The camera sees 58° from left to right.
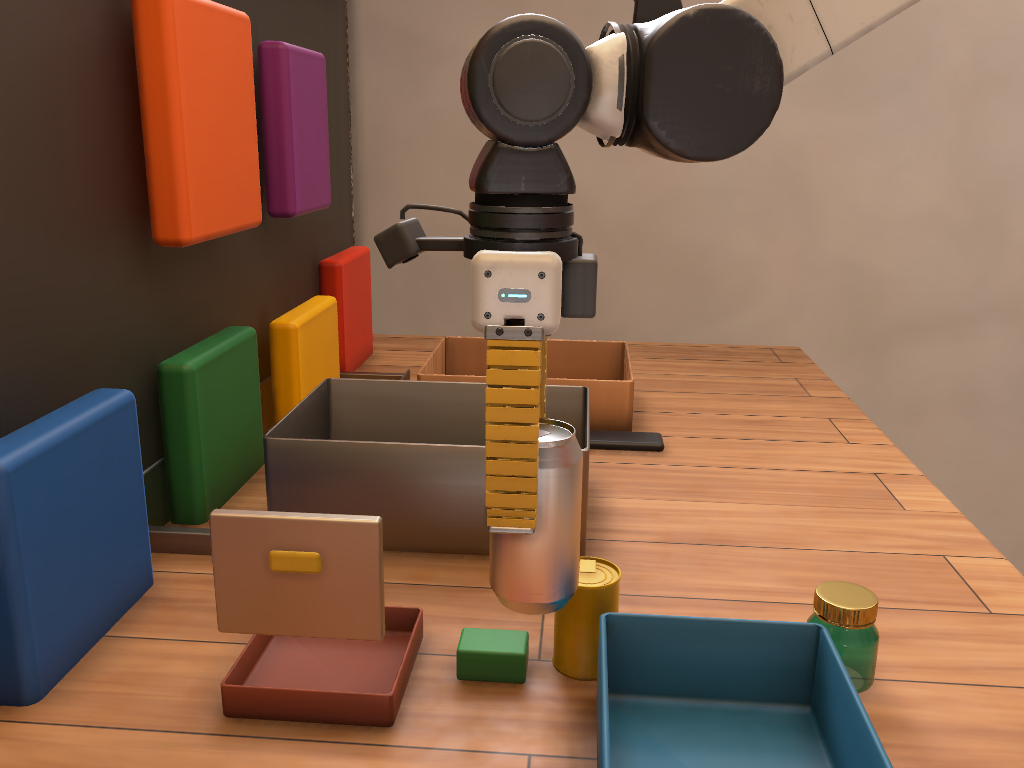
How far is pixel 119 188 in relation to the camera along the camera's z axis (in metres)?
0.970

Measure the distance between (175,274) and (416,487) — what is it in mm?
404

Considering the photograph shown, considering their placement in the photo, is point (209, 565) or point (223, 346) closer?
point (209, 565)

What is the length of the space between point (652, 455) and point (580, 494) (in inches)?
30.58

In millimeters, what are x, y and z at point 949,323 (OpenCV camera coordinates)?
(1176, -163, 2463)

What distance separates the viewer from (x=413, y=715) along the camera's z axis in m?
0.742

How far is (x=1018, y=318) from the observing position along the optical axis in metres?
2.444

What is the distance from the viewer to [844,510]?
45.64 inches

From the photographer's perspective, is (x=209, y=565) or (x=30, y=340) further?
(x=209, y=565)

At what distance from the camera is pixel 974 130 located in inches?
91.76

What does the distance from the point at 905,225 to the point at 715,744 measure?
203.6 centimetres

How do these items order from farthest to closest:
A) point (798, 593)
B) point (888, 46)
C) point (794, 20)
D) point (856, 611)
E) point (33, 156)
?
point (888, 46)
point (798, 593)
point (33, 156)
point (856, 611)
point (794, 20)

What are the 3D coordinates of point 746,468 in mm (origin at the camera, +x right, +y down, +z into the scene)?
(333, 120, 1301)

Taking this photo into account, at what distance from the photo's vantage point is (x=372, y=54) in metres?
2.403

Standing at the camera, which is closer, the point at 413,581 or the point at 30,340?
the point at 30,340

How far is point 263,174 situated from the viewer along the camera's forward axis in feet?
4.583

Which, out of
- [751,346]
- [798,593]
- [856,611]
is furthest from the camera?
[751,346]

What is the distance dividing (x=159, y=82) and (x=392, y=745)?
696 millimetres

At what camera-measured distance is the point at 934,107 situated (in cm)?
232.4

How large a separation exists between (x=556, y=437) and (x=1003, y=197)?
2.234m

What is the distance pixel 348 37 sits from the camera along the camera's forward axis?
7.863 ft

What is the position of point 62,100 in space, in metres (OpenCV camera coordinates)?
(-0.422, -0.266, 0.860)

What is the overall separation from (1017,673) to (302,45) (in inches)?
54.40
